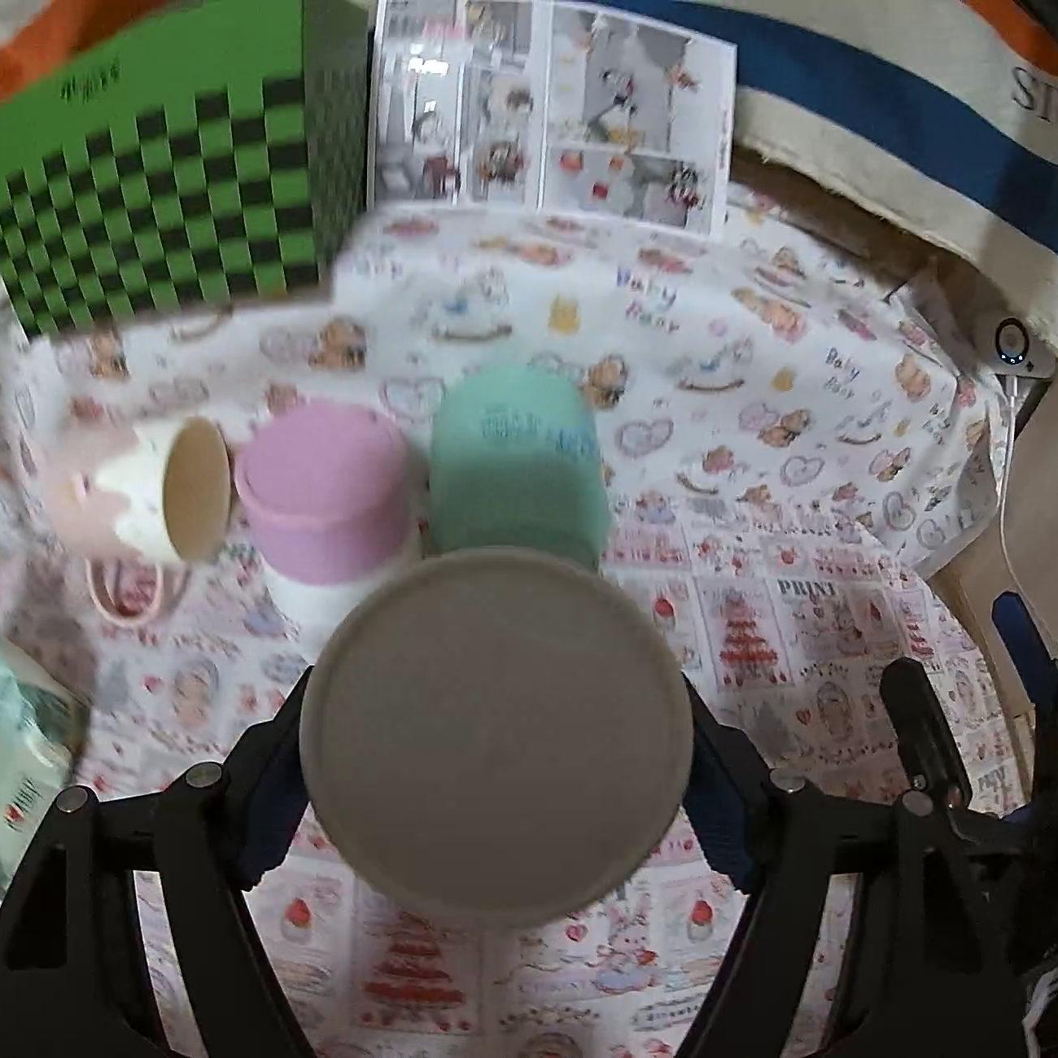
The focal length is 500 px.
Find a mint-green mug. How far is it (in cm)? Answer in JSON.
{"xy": [519, 465], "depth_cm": 20.6}
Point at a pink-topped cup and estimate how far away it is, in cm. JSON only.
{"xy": [324, 505], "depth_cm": 15.5}
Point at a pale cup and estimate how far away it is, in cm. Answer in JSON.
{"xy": [161, 497], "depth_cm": 19.8}
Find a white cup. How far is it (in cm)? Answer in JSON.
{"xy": [496, 737], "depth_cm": 8.8}
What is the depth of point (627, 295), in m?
0.203
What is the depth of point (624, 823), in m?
0.075
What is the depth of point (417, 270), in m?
0.193
